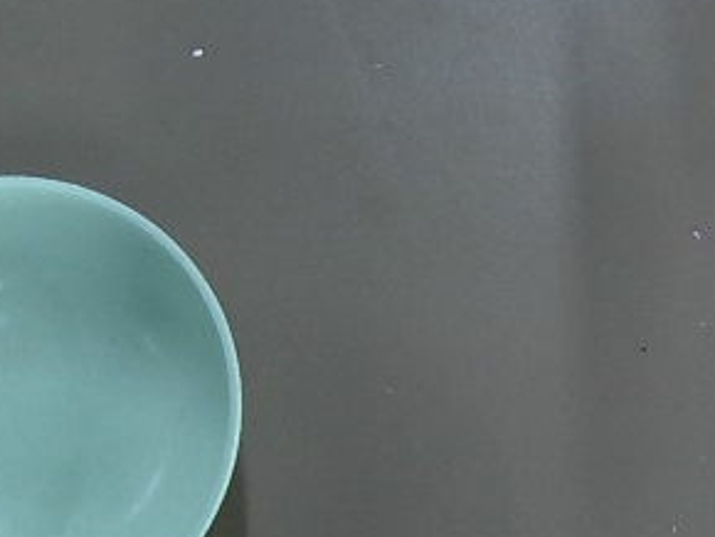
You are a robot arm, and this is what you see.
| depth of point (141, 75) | 16.1 in |
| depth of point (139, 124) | 16.0 in |
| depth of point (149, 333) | 14.8 in |
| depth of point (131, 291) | 14.5 in |
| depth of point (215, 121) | 15.9 in |
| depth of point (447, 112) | 15.6 in |
